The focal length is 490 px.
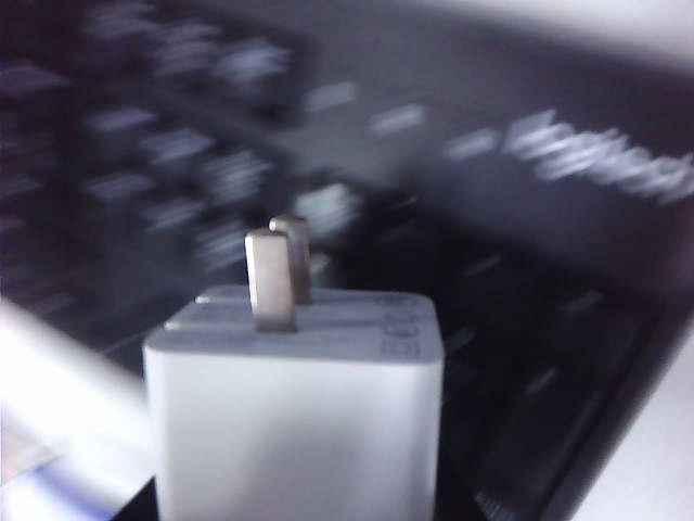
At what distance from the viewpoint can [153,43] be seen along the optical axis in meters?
0.12

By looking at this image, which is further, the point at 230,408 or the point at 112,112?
the point at 112,112

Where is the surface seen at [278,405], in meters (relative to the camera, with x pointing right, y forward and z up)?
(-0.011, 0.073, -0.022)

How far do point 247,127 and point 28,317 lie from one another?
0.13 m

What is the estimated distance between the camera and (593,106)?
89 millimetres

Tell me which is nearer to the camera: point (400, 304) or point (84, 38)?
point (400, 304)

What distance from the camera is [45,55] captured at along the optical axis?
0.14 metres

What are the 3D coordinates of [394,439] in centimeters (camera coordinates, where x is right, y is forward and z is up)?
(0.6, 7.2, -2.6)

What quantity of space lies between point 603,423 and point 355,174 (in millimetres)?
76

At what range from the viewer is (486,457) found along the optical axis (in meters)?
0.12

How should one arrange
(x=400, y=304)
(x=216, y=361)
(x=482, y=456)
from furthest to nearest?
1. (x=482, y=456)
2. (x=400, y=304)
3. (x=216, y=361)

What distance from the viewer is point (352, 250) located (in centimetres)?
11.7

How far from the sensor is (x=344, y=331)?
0.267 feet

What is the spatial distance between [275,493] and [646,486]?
9.1 cm

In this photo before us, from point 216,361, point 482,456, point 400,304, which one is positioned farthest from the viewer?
point 482,456

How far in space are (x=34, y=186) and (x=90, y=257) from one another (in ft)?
0.10

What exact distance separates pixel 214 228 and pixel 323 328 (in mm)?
62

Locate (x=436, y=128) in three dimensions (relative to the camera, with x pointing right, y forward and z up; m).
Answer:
(0.017, 0.101, 0.027)

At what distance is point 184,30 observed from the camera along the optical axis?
119 millimetres

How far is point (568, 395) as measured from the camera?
4.17 inches

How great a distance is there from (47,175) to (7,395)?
0.15 metres

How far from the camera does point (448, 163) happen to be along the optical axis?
0.10m
